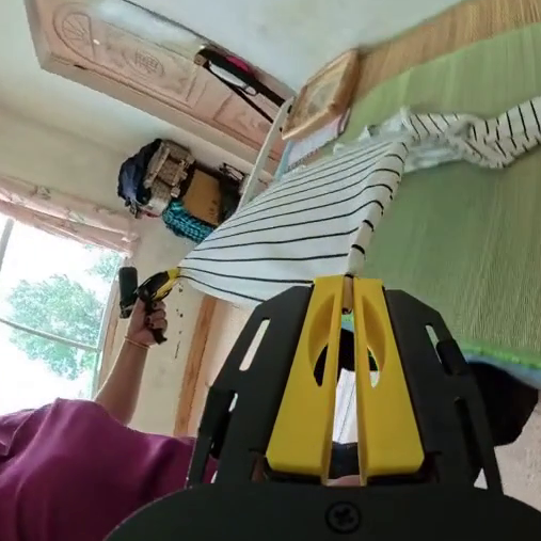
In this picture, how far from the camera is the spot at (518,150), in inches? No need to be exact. about 16 inches
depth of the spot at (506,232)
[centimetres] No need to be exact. about 39 centimetres
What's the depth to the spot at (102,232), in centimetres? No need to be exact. about 329 centimetres
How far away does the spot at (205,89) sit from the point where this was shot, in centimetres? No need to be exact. about 191 centimetres
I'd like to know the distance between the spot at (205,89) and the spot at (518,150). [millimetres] about 2059 millimetres
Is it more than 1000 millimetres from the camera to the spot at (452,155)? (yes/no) no
